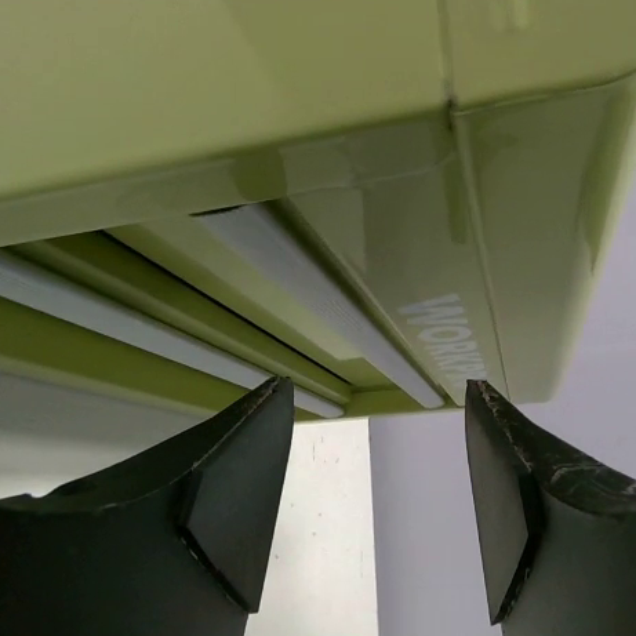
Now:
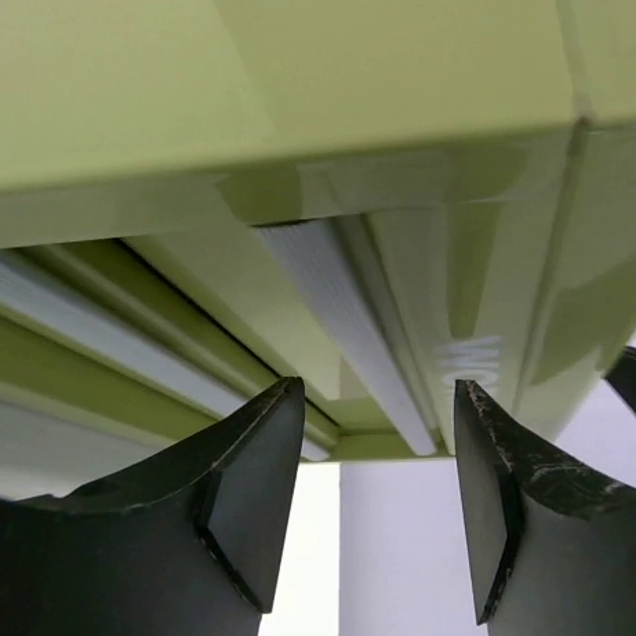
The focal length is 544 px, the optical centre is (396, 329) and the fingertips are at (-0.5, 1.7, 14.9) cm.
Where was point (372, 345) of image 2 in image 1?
[346, 309]
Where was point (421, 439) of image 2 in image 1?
[426, 393]
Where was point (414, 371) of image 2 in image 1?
[392, 330]
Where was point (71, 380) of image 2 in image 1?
[87, 355]
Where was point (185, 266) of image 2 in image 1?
[163, 248]
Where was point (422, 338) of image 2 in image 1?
[384, 301]
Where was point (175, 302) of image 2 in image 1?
[160, 279]
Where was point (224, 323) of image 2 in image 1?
[212, 294]
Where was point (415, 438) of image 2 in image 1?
[419, 392]
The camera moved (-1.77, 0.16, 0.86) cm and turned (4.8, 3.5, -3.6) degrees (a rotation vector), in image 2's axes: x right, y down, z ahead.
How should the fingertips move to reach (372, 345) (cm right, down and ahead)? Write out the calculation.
In image 1: (346, 309)
Lens distortion: small
Corrected for the turn = (346, 309) rotated by (-4.8, -3.5, 3.6) degrees = (312, 350)
Disparity in x = 312 - 372 = -60 px
Pixels from centre = 312 - 396 = -84 px
Depth = (focal length * move right - pixels from centre * move ahead) / disparity = (544 * (-1.77) - (-84) * 0.86) / (-60) = (-962.88 - (-72.24)) / (-60) = -890.64 / (-60) = 14.8 cm
Right of the camera = (x - centre x) * depth / focal length = (372 - 396) * 14.8 / 544 = -0.7 cm
Down from the camera = (y - centre y) * depth / focal length = (345 - 329) * 14.8 / 544 = 0.4 cm
Offset = (right, down, depth) - fingertips = (-0.7, 0.4, 14.8) - (-0.5, 1.7, 14.9) = (-0.2, -1.3, -0.1) cm
Between the fingers? maybe
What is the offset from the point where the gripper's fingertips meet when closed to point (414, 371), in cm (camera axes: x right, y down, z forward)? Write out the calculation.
In image 1: (392, 330)
Lens distortion: small
Corrected for the turn = (392, 330) rotated by (-4.8, -3.5, 3.6) degrees = (357, 374)
Disparity in x = 357 - 414 = -57 px
Pixels from centre = 357 - 396 = -39 px
Depth = (focal length * move right - pixels from centre * move ahead) / disparity = (544 * (-1.77) - (-39) * 0.86) / (-57) = (-962.88 - (-33.54)) / (-57) = -929.34 / (-57) = 16.3 cm
Right of the camera = (x - centre x) * depth / focal length = (414 - 396) * 16.3 / 544 = 0.5 cm
Down from the camera = (y - centre y) * depth / focal length = (371 - 329) * 16.3 / 544 = 1.3 cm
Offset = (right, down, depth) - fingertips = (0.5, 1.3, 16.3) - (-0.5, 1.7, 14.9) = (1.0, -0.4, 1.4) cm
Between the fingers? maybe
